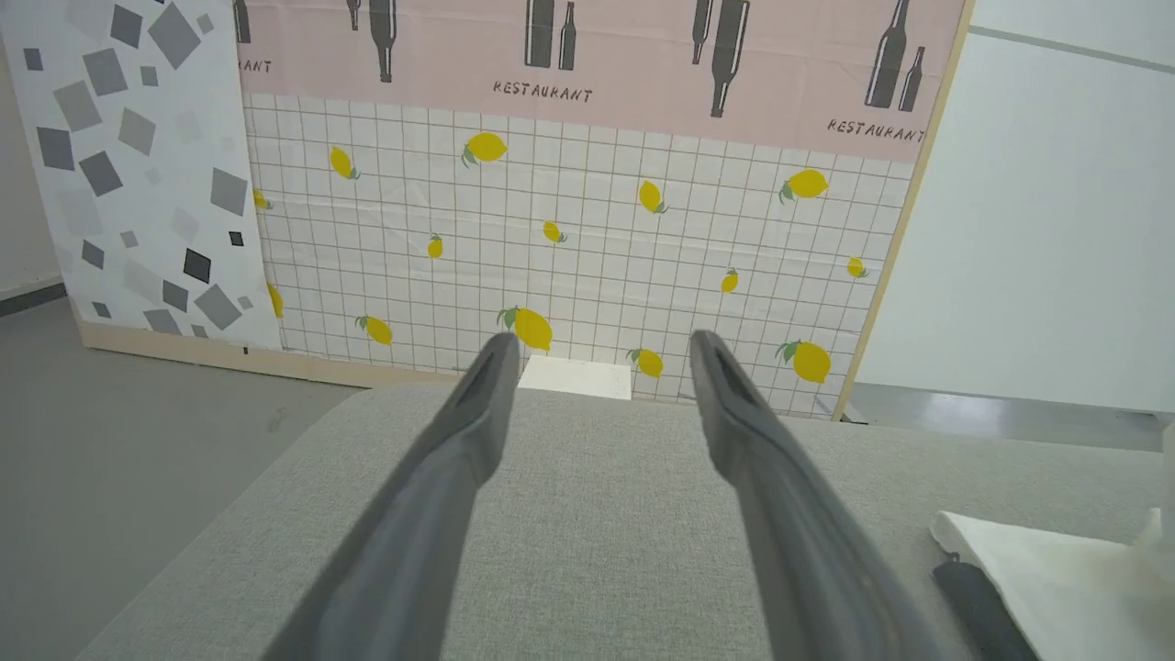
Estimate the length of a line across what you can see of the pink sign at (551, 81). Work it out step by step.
Actual size ≈ 124.8 cm
Opposite edges: (242, 81), (940, 81)
Size in pixels = 940 - 242 = 698 px
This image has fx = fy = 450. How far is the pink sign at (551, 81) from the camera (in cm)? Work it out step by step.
Distance from the camera = focal length · actual size / size in pixels = 450 · 124.8 / 698 = 80.5 cm
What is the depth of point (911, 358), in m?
1.113
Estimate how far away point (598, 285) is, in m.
0.918
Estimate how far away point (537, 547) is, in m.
0.279
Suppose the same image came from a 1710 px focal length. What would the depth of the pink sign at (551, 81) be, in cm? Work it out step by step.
Distance from the camera = focal length · actual size / size in pixels = 1710 · 124.8 / 698 = 305.7 cm
